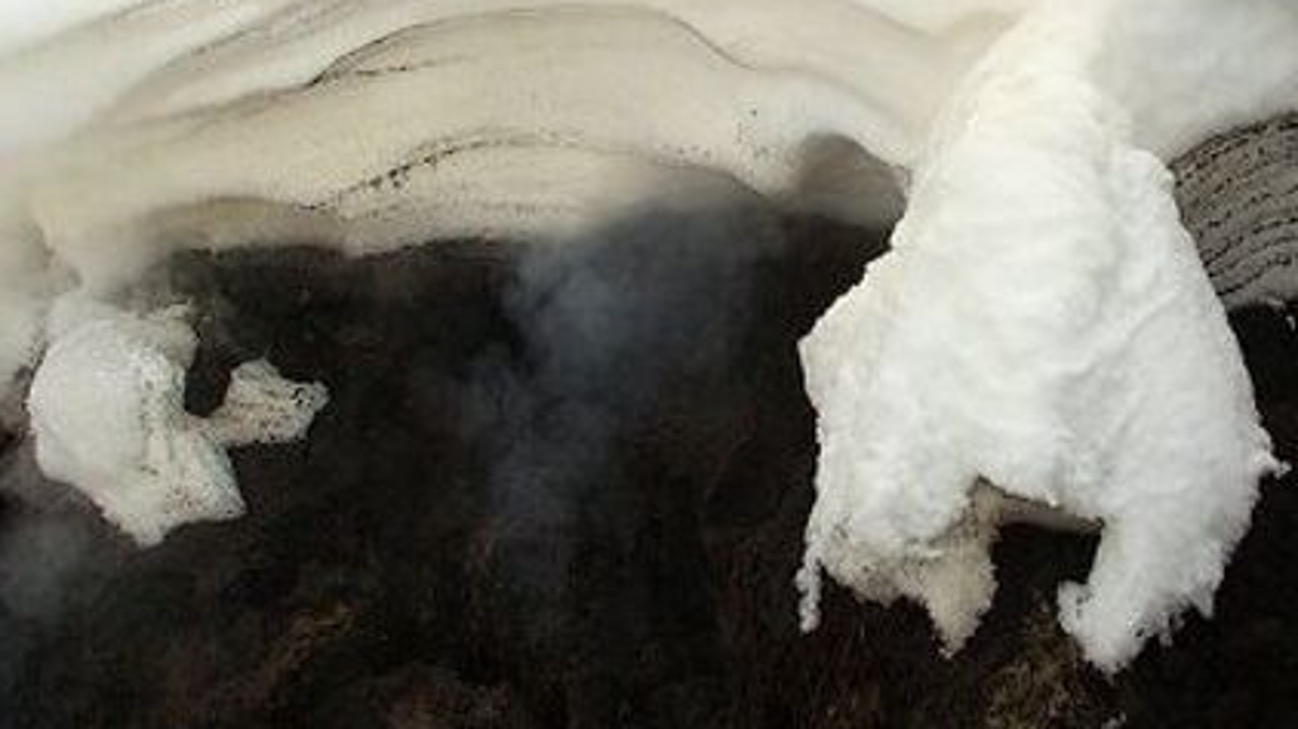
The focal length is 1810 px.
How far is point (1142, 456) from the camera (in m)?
2.351
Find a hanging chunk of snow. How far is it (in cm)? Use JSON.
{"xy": [1031, 367], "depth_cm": 232.1}
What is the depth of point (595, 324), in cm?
321.9
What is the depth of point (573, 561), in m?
2.941
